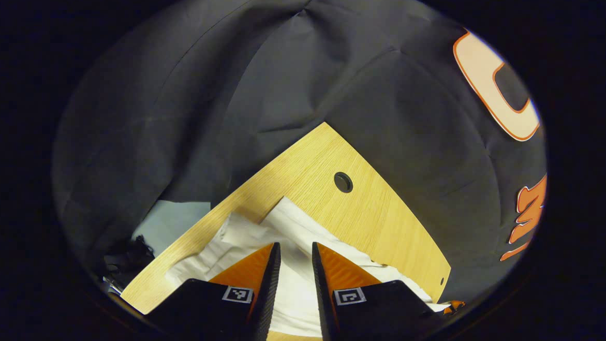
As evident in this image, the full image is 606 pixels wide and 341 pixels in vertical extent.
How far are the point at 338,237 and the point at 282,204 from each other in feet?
0.455

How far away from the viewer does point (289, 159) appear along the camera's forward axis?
356 mm

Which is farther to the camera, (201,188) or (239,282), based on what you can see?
(201,188)

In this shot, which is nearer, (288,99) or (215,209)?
(215,209)

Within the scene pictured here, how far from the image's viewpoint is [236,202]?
24.9 centimetres

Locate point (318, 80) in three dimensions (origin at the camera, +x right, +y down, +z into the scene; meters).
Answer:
(0.035, -0.228, 0.320)

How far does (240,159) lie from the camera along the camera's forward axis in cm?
49.2

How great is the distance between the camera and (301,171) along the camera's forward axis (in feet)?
1.162

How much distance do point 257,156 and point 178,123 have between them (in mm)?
259

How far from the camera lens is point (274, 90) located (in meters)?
0.332

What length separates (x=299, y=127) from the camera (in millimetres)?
440

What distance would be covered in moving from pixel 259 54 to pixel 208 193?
2.561ft

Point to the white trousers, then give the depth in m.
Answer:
[304, 225], 0.280 m

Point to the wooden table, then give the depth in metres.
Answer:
[366,213], 0.378 metres

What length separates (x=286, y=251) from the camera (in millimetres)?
238

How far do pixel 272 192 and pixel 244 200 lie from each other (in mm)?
57

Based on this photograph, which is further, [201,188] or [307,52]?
[201,188]

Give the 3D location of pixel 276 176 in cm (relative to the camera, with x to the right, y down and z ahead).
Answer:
(-5.1, 1.2, 31.7)

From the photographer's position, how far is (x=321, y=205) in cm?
32.8
